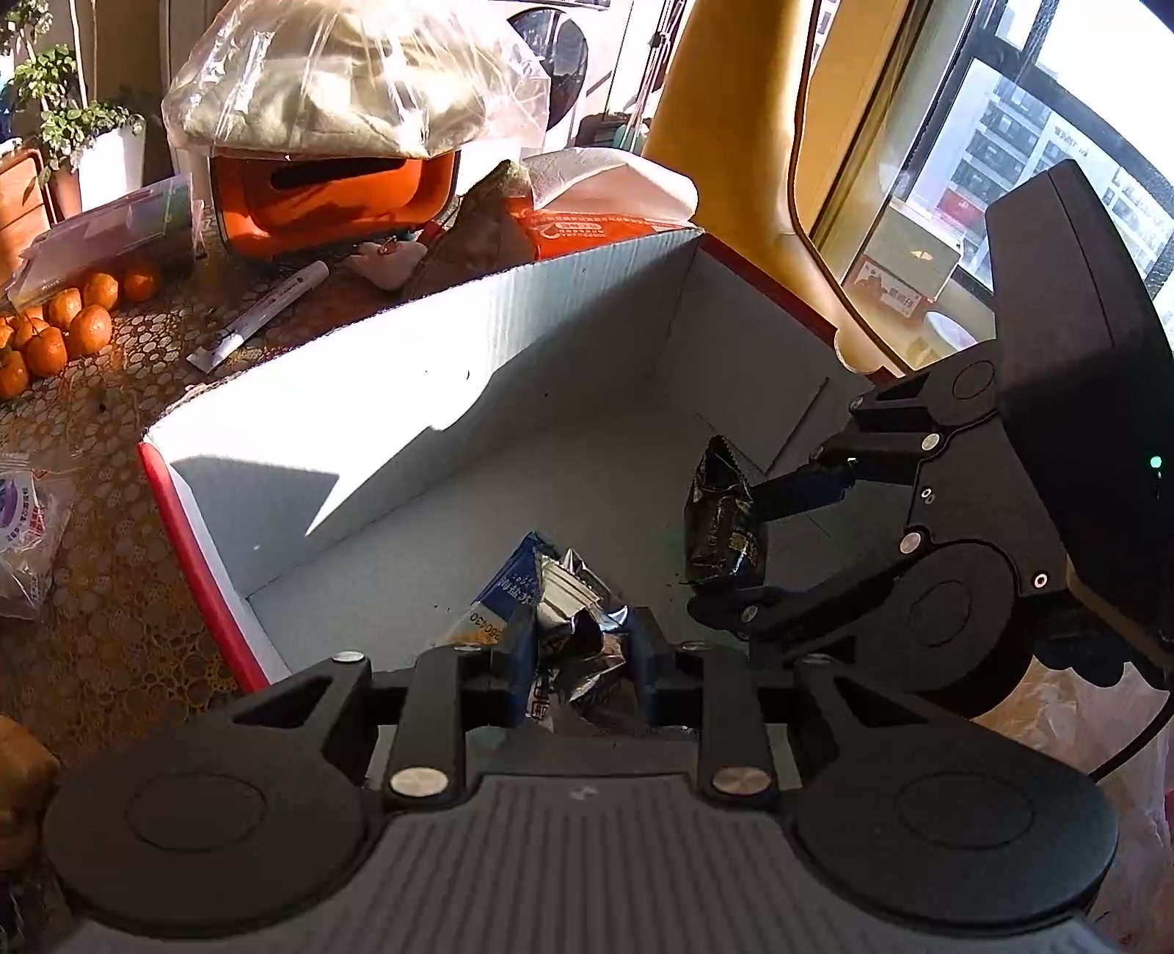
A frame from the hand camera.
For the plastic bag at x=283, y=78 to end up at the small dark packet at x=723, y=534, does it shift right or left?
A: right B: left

A

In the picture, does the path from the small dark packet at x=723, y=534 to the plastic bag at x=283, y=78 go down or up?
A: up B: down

A

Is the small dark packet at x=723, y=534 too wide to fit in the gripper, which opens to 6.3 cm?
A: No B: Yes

A

